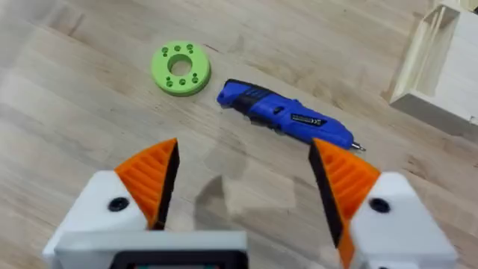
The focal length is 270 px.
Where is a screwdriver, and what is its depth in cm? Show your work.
Location: (284, 119)
Opposite edges: (220, 91), (355, 142)
Size in pixels = √((355 − 220)² + (142 − 91)²) = 144 px
Actual size ≈ 20.5 cm
Depth = focal length × actual size / size in pixels = 270 × 20.5 / 144 = 38.4 cm
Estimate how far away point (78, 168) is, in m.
0.39
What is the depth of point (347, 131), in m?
0.39
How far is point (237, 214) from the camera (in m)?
0.39
